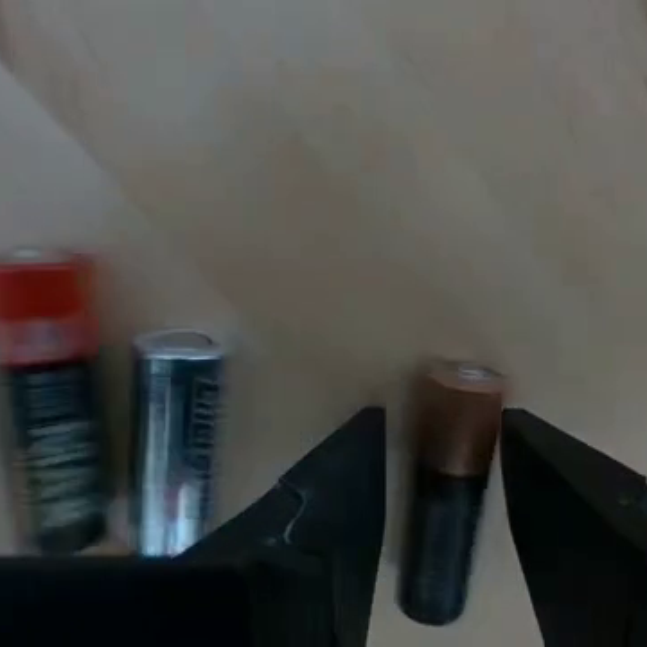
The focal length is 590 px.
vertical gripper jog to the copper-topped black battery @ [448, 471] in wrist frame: Down: 0.5 centimetres.
